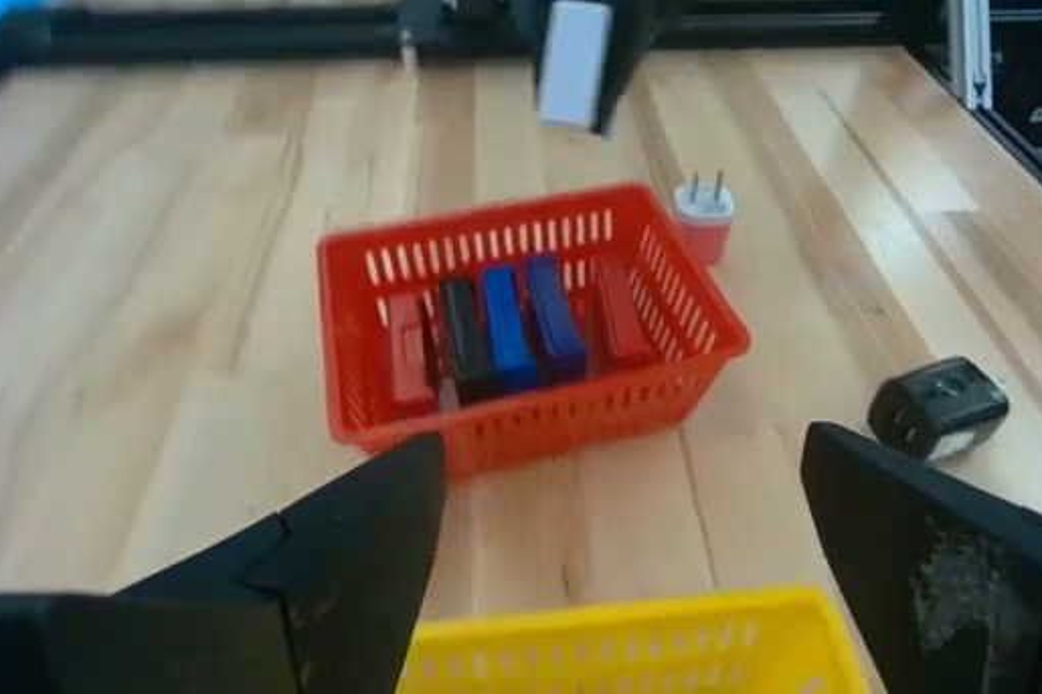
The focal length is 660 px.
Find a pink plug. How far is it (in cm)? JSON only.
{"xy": [703, 213], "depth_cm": 34.2}
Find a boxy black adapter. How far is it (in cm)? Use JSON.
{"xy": [941, 405], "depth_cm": 25.6}
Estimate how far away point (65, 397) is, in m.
0.292
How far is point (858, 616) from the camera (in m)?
0.090
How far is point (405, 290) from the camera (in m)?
0.297
